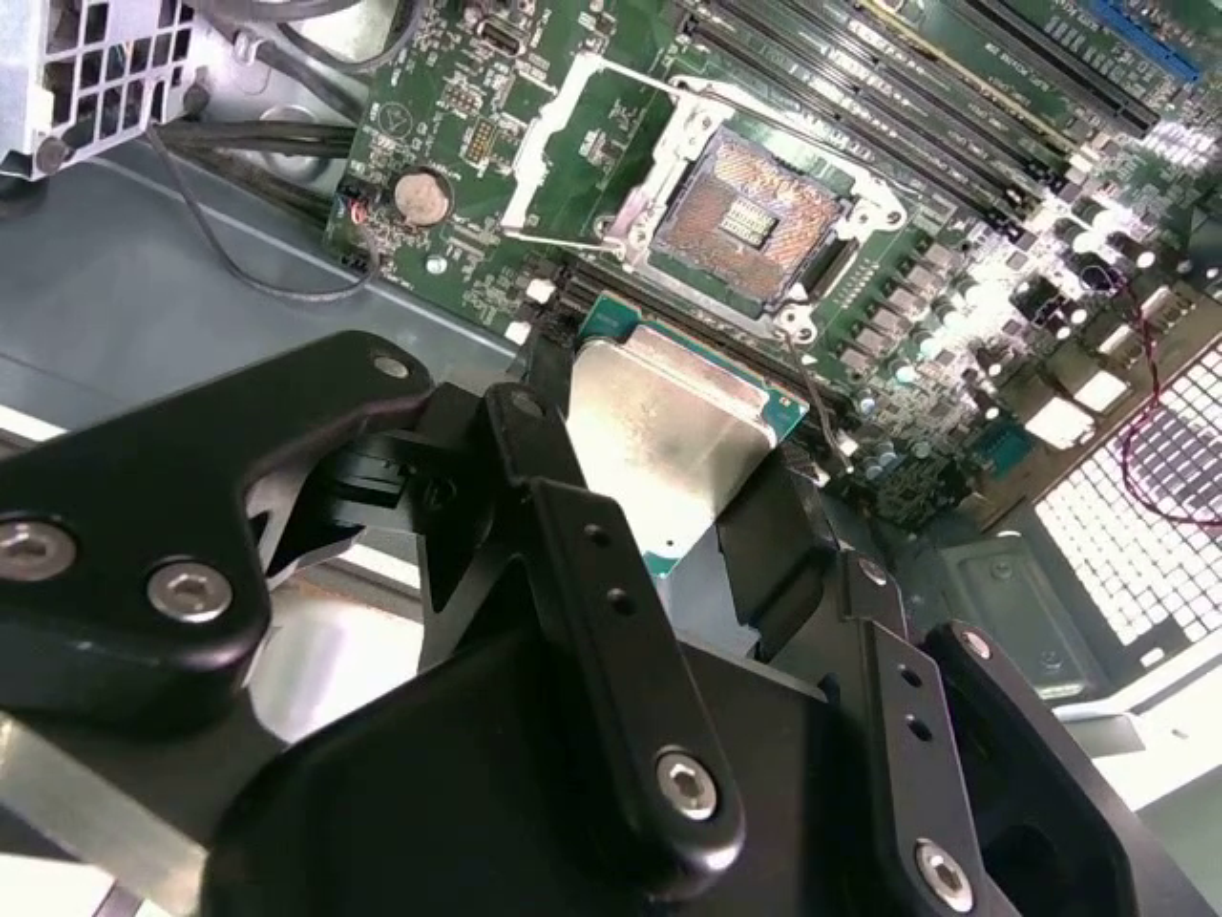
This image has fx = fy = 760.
Prompt: Is the chip seen at [749, 220] small enough across to fit a 40 mm opening? Reply YES or NO.
Response: NO

